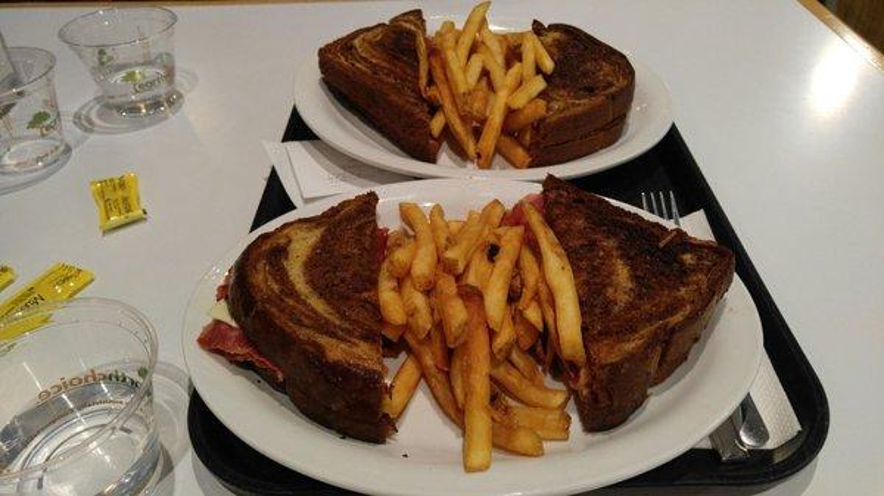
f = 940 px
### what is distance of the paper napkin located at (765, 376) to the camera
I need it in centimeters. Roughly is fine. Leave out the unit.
49

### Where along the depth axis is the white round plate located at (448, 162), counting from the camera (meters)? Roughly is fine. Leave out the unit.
0.68

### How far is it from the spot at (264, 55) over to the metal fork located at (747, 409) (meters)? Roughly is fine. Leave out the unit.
0.55

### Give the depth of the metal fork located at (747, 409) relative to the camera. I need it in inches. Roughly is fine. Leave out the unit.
18

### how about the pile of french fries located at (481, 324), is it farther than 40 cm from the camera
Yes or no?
Yes.

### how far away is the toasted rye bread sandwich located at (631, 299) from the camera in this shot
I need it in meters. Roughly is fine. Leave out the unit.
0.49

